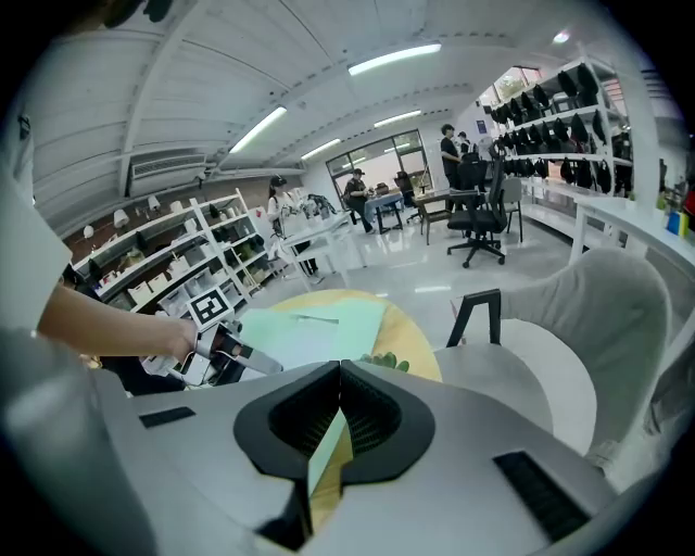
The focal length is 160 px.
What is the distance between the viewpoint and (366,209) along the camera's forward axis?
120.55 inches

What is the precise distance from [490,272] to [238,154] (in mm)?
4822

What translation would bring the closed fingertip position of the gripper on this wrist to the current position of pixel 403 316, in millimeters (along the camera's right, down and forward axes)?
(122, 15, 199)

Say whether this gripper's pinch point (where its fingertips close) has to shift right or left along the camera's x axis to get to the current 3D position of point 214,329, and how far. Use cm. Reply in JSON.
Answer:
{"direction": "left", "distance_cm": 18.8}

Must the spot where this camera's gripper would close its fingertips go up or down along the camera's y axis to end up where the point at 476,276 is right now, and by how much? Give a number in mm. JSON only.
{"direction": "up", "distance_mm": 102}

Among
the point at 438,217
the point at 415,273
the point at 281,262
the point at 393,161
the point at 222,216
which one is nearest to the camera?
the point at 415,273

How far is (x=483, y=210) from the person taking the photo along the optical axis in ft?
4.63

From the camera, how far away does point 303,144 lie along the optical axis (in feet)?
11.25

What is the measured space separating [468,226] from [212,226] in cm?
345.9

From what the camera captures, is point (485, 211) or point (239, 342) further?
point (485, 211)

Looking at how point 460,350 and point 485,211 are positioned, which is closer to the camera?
point 460,350

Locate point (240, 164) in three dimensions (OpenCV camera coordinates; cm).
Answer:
(-258.6, -292.3, 318.9)

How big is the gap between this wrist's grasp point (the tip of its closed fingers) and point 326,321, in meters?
0.23

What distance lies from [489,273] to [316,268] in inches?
85.90

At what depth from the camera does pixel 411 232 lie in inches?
111.45

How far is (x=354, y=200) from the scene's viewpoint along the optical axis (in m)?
3.16

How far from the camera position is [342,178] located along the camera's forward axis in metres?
4.94

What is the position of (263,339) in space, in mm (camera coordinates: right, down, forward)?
(-217, 155, 403)

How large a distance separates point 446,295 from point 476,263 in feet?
2.02

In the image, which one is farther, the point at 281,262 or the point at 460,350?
the point at 281,262

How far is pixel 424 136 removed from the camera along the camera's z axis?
3670 millimetres

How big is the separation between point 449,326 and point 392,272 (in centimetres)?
100.9

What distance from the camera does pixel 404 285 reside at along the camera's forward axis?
1.62m

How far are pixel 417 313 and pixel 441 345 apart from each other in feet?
1.17

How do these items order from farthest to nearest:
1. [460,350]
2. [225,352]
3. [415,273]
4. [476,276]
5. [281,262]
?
[281,262] > [415,273] > [476,276] > [460,350] > [225,352]

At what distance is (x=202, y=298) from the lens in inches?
9.03

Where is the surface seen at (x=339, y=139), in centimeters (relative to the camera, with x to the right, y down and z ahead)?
(-12.8, -364.8, 345.1)
